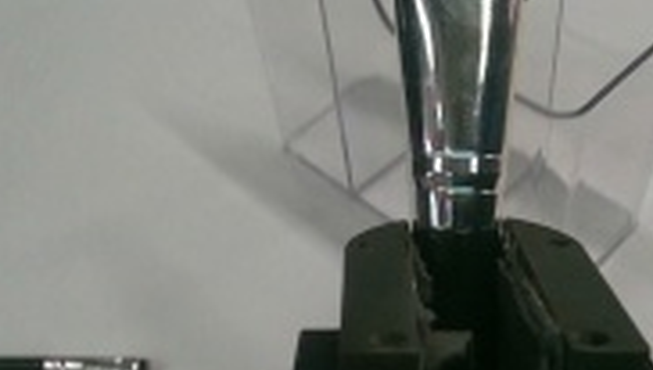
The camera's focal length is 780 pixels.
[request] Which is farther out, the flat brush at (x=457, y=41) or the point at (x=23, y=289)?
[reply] the point at (x=23, y=289)
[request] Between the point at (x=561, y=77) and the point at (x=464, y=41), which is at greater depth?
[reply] the point at (x=561, y=77)
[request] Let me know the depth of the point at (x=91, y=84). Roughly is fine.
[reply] 352 mm
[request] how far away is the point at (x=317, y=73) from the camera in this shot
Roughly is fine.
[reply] 250 mm
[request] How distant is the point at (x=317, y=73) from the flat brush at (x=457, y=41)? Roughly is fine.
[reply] 159 mm
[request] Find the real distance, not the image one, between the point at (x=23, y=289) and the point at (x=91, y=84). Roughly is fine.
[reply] 109 mm
